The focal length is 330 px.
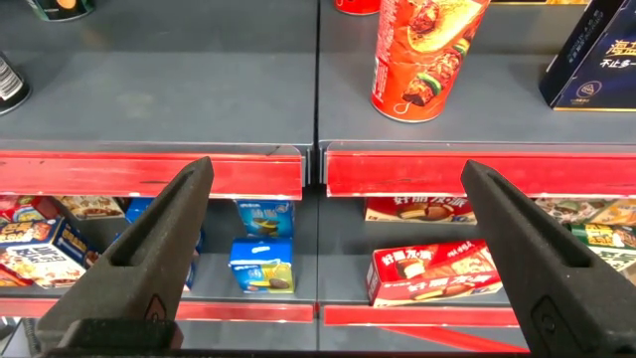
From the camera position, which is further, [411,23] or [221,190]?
[221,190]

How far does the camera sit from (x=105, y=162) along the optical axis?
270 millimetres

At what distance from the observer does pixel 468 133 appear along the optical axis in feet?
0.888

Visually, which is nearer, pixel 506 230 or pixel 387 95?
pixel 506 230

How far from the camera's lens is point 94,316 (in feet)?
0.208

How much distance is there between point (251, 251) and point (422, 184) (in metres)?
0.323

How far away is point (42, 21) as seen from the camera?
0.412 m

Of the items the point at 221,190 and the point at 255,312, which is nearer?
the point at 221,190

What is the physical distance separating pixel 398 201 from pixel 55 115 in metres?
0.526

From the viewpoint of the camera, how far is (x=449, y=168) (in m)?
0.266

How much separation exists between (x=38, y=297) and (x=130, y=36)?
0.511 m

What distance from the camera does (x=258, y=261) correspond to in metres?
0.502

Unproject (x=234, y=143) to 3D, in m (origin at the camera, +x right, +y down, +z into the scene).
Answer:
(-0.069, -0.029, 0.271)

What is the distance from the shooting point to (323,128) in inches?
10.92

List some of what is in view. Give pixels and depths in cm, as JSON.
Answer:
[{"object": "red can", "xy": [422, 55], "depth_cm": 23.3}]

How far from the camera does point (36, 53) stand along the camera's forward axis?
36.6 centimetres

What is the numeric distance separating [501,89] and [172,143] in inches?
11.88

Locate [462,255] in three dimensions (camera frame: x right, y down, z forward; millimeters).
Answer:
(232, 122, 513)
